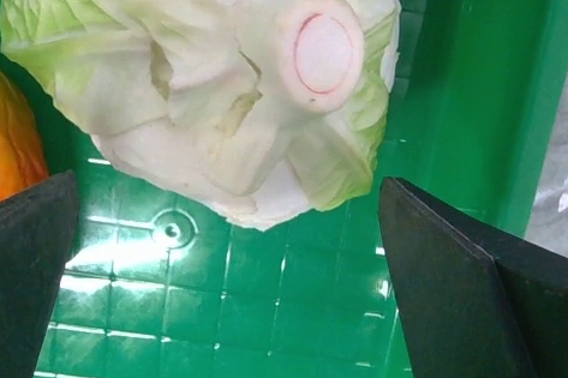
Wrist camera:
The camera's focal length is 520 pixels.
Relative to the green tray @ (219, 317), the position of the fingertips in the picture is higher.
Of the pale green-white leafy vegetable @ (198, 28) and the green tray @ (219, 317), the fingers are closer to the pale green-white leafy vegetable.
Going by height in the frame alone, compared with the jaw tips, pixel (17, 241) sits lower.
